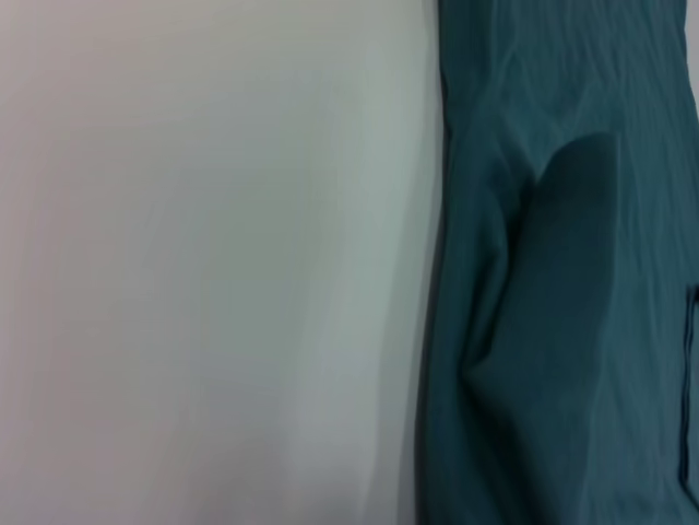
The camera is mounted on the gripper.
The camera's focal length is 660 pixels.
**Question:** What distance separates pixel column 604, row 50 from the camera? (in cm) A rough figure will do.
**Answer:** roughly 46 cm

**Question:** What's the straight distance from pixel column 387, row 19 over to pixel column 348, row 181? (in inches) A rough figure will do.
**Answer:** roughly 3 in

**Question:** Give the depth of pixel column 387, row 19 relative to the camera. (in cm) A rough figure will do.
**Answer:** roughly 24 cm

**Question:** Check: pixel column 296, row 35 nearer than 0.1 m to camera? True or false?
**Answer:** false

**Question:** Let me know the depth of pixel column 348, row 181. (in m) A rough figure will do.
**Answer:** roughly 0.20 m

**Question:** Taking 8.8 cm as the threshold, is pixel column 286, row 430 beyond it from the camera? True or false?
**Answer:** true

